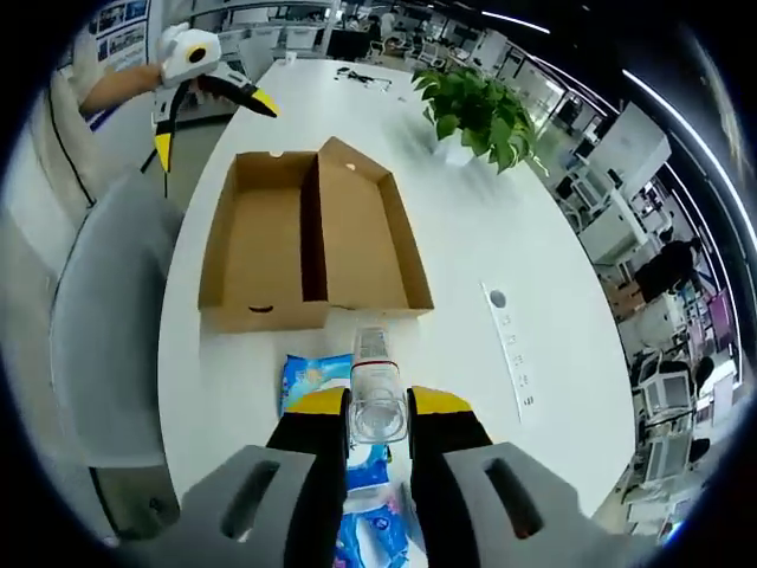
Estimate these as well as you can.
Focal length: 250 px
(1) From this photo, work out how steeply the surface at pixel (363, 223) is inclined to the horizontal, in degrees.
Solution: 31°
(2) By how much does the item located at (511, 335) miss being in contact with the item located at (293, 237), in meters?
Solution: 0.15 metres
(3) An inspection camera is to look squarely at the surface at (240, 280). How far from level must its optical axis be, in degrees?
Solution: 90°
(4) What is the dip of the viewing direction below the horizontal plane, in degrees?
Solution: 58°
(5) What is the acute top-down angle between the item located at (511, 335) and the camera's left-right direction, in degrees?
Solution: 78°
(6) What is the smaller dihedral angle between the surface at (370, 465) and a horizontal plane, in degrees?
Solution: 0°
